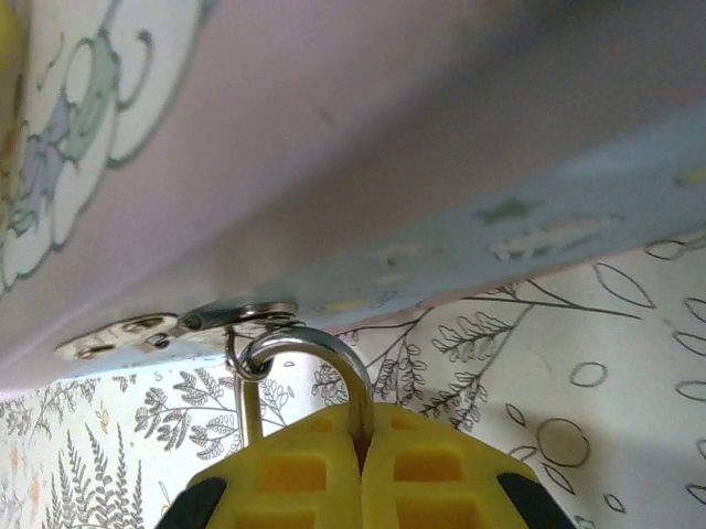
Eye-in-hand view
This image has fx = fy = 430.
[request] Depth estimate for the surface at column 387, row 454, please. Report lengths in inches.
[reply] 2.8
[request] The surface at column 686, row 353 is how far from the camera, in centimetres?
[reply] 6.9
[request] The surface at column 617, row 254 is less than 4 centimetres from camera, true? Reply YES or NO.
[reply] NO
